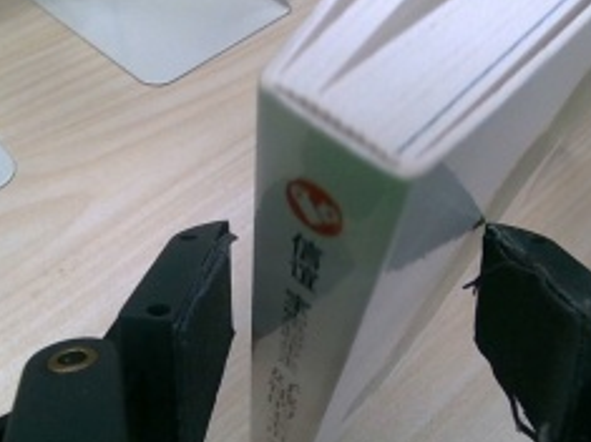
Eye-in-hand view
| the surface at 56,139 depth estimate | 21.0 centimeters |
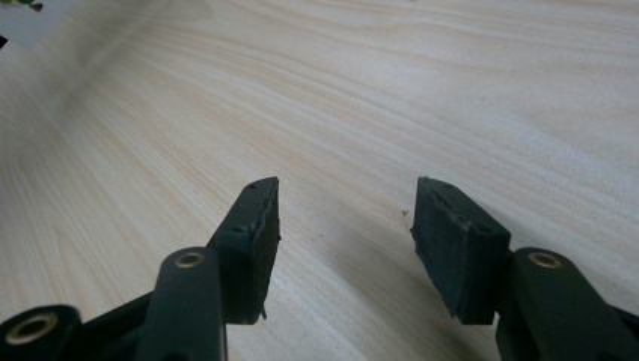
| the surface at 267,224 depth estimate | 7.9 centimeters |
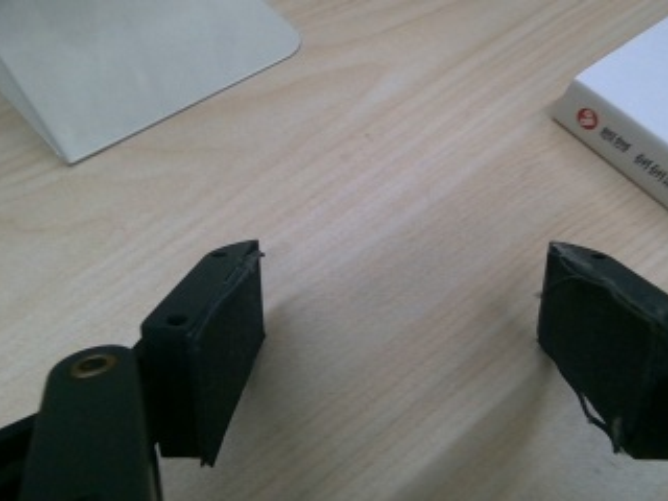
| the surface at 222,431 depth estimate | 7.4 centimeters |
